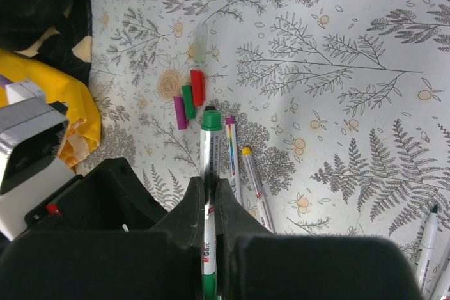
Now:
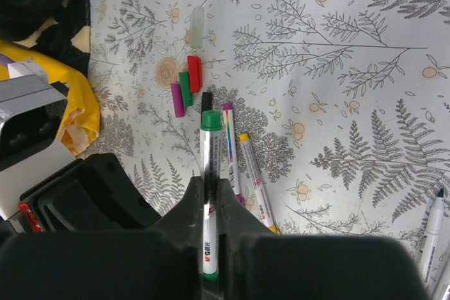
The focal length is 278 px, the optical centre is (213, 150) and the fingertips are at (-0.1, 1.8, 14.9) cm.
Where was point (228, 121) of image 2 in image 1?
[231, 135]
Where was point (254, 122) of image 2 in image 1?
[256, 136]
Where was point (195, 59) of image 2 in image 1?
[198, 73]
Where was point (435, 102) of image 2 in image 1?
[430, 122]
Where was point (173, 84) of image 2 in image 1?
[176, 97]
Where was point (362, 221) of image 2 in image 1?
[360, 234]
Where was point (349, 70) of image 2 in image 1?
[349, 90]
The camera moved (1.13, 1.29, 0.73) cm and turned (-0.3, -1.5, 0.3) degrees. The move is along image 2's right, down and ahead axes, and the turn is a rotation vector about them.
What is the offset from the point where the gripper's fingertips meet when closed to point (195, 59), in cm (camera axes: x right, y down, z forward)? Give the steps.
Same point in image 1: (198, 73)
Lens distortion: small
Corrected for the turn = (198, 73) rotated by (0.3, 1.5, -0.3) degrees = (205, 72)
Shift in y = 72 - 59 = 13 px
Pixels from centre = 72 - 150 = -78 px
Depth = (focal length · move down - pixels from centre · move ahead) / shift = (278 · 1.29 - (-78) · 0.73) / 13 = (358.62 - (-56.94)) / 13 = 415.56 / 13 = 32.0 cm
Right of the camera = (x - centre x) · depth / focal length = (195 - 213) · 32.0 / 278 = -2.1 cm
Down from the camera = (y - centre y) · depth / focal length = (59 - 150) · 32.0 / 278 = -10.5 cm
Offset = (right, down, depth) - fingertips = (-2.1, -10.5, 32.0) - (-0.1, 1.8, 14.9) = (-2.0, -12.3, 17.1) cm
Between the fingers? no
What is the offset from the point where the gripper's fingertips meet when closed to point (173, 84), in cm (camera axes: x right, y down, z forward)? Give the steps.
Same point in image 1: (176, 97)
Lens distortion: small
Corrected for the turn = (176, 97) rotated by (0.3, 1.5, -0.3) degrees = (183, 96)
Shift in y = 96 - 84 = 12 px
Pixels from centre = 96 - 150 = -54 px
Depth = (focal length · move down - pixels from centre · move ahead) / shift = (278 · 1.29 - (-54) · 0.73) / 12 = (358.62 - (-39.42)) / 12 = 398.04 / 12 = 33.2 cm
Right of the camera = (x - centre x) · depth / focal length = (173 - 213) · 33.2 / 278 = -4.8 cm
Down from the camera = (y - centre y) · depth / focal length = (84 - 150) · 33.2 / 278 = -7.9 cm
Offset = (right, down, depth) - fingertips = (-4.8, -7.9, 33.2) - (-0.1, 1.8, 14.9) = (-4.7, -9.7, 18.3) cm
Between the fingers? no
